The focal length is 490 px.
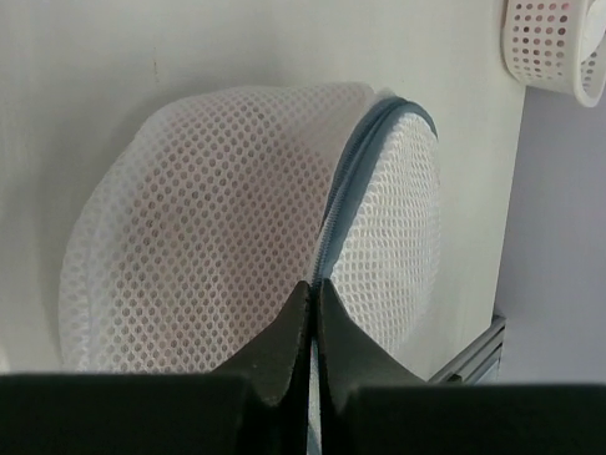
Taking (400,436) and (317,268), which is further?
(317,268)

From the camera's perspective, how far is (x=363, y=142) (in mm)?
171

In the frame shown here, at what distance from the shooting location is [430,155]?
0.683 feet

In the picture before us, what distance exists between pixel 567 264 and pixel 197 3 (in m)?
0.674

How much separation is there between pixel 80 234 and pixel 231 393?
0.160 m

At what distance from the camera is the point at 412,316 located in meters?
0.208

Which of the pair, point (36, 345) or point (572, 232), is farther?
point (572, 232)

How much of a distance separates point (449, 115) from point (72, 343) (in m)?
0.398

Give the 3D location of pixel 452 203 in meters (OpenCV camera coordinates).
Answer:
(0.158, -0.025, 0.513)

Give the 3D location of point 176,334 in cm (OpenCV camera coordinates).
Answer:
(-4.5, 3.8, 17.5)

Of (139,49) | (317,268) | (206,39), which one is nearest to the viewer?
(317,268)

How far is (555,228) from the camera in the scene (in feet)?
2.344

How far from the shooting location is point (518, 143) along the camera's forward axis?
28.78 inches

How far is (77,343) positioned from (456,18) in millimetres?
417

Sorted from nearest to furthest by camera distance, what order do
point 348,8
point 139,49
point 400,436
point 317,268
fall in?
point 400,436 → point 317,268 → point 139,49 → point 348,8

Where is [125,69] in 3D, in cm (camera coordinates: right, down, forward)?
(-7.4, -6.6, 20.4)

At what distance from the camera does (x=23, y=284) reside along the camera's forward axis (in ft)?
0.618

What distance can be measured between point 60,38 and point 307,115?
9.6 cm

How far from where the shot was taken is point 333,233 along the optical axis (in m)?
0.161

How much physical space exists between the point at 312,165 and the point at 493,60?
17.22 inches

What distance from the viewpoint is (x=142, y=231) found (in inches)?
6.90

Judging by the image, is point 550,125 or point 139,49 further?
point 550,125

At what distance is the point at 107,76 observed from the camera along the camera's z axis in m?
0.199
